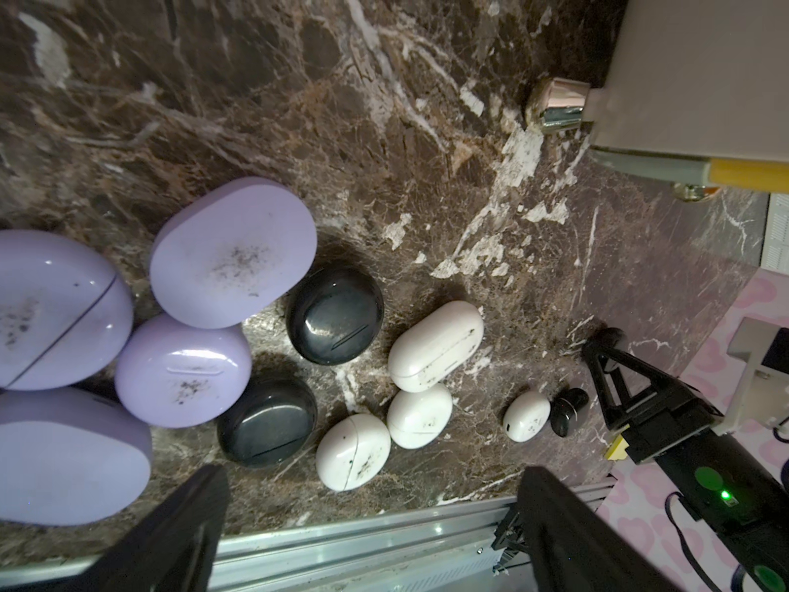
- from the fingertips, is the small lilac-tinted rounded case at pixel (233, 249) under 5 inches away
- yes
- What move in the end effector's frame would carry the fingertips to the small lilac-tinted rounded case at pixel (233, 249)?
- left 1.8 inches, up 2.0 inches, forward 1.7 inches
